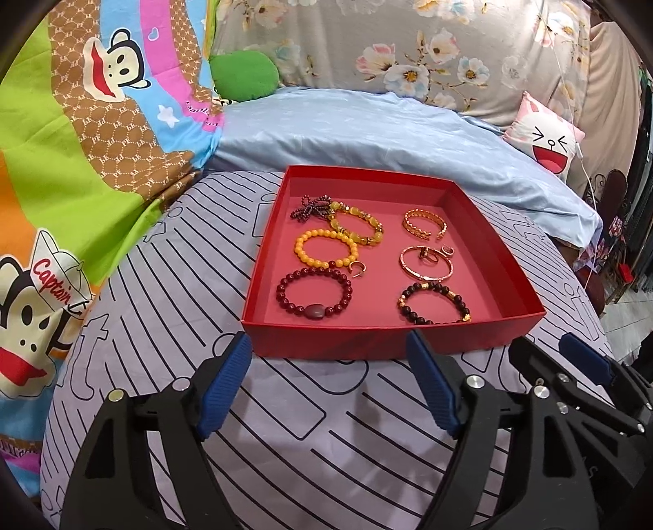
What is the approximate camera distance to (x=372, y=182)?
0.326m

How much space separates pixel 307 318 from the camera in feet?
0.666

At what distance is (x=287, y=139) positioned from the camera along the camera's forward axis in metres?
0.446

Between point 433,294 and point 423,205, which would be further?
point 423,205

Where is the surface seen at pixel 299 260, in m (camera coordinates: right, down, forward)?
(-0.027, -0.004, 0.251)

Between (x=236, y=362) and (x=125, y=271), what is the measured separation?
0.795 feet

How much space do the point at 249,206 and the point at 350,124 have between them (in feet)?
1.252

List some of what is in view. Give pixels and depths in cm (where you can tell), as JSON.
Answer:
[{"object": "yellow-green stone bracelet", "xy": [360, 227]}, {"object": "orange bead bracelet", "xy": [326, 248]}, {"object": "dark beaded bow", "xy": [309, 206], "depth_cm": 30.2}, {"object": "pale blue quilt", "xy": [366, 134], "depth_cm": 49.6}, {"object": "bright cartoon-monkey blanket", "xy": [81, 142]}, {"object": "open gold cuff", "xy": [423, 225], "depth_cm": 31.2}]

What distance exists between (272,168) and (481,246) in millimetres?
407

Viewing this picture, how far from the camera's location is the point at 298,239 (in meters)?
0.266

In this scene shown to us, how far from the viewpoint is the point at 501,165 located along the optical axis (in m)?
0.513

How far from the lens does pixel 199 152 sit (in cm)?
40.0

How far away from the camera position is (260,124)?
0.504m

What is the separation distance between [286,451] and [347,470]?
41mm

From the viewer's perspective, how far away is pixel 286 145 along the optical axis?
450 millimetres

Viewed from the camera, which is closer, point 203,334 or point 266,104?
point 203,334

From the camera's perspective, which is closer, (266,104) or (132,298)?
(132,298)

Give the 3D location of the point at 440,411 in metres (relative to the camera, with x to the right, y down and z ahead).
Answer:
(0.038, 0.049, 0.067)
